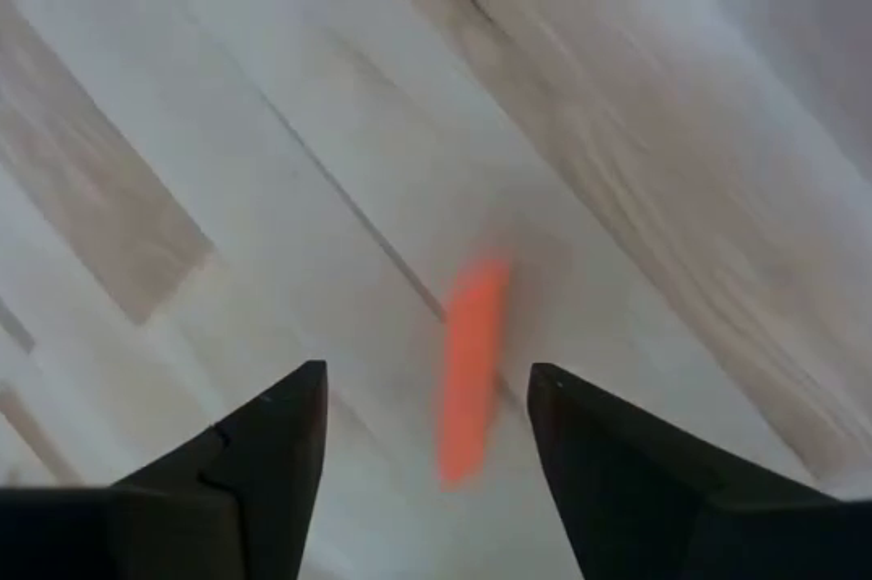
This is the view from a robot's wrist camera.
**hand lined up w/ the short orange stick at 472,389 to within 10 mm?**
Nope

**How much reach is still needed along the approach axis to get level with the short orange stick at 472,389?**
3.2 cm

